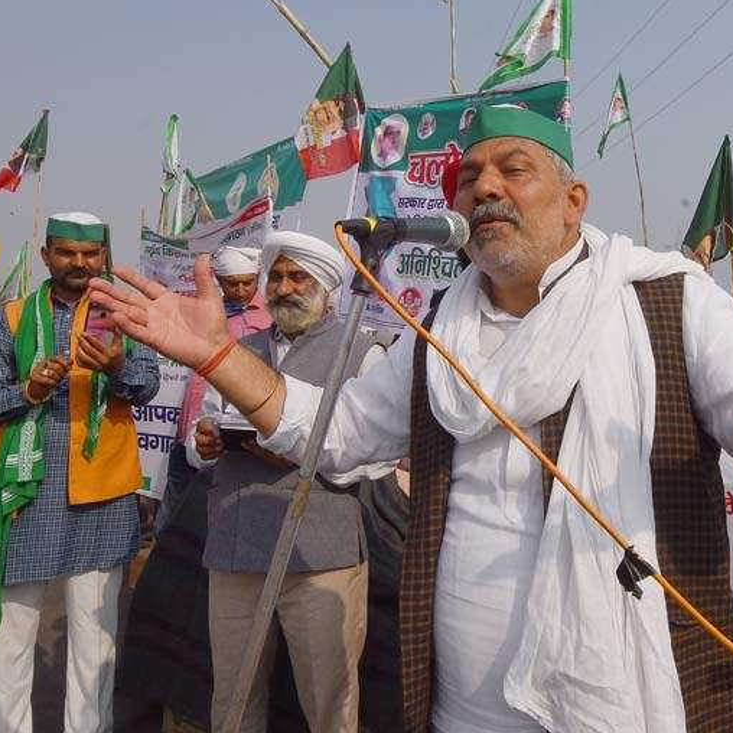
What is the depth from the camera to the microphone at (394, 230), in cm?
175.2
